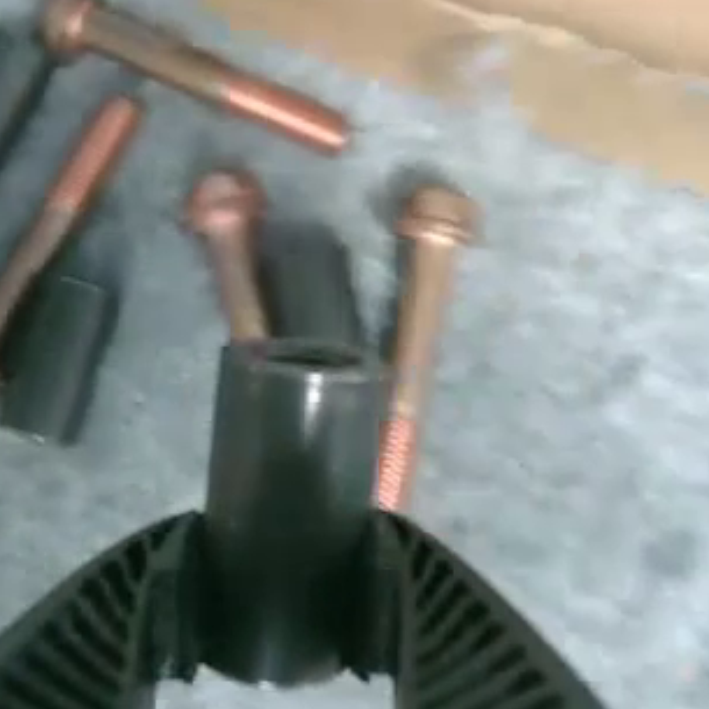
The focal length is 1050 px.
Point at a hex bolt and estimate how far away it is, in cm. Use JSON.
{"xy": [80, 22], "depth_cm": 22.9}
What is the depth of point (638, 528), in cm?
21.2
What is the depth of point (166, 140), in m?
0.236
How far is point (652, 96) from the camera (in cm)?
18.2
